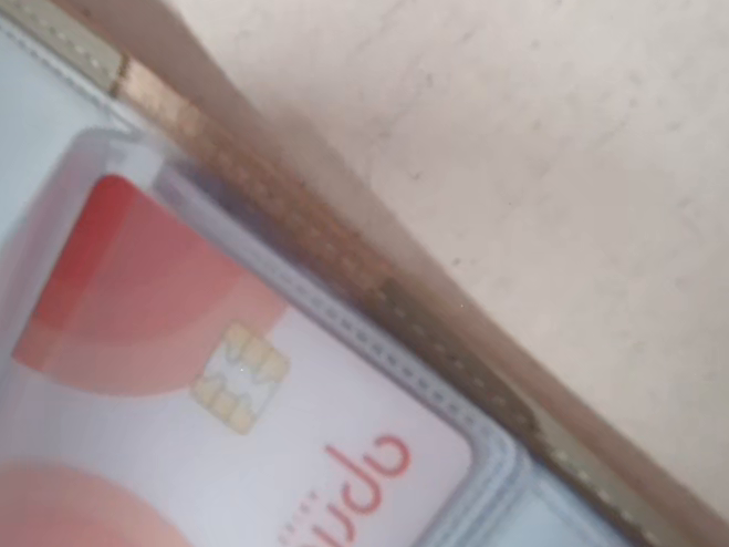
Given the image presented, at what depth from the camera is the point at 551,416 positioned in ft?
0.293

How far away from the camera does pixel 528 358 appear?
90 mm

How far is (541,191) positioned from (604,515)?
0.035 meters

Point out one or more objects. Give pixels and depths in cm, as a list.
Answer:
- pale card [202, 467]: 9.2 cm

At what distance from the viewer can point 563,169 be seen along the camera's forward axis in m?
0.086

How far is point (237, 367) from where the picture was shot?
89mm

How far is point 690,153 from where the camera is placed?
3.24 inches

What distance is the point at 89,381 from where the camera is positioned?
0.311 feet

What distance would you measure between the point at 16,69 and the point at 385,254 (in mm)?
56

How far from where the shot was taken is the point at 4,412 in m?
0.099

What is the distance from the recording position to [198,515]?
9.3 cm

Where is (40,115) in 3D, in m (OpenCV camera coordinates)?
(-0.045, -0.020, 0.099)

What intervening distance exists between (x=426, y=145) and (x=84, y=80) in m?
0.046

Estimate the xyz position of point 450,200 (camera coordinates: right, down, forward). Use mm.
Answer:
(10, -8, 91)

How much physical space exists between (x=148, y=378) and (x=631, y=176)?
61 millimetres
